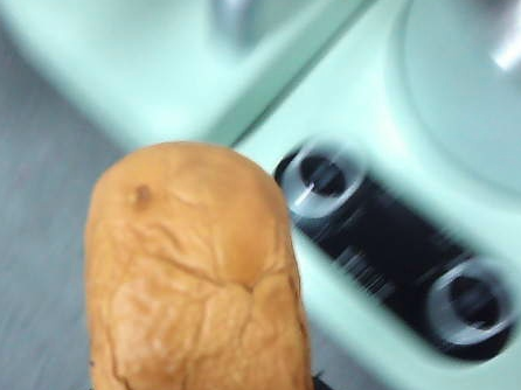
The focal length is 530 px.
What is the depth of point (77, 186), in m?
0.355
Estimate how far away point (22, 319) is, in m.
0.339
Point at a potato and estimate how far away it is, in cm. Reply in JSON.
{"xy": [202, 383], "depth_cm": 10.4}
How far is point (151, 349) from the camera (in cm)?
10.3
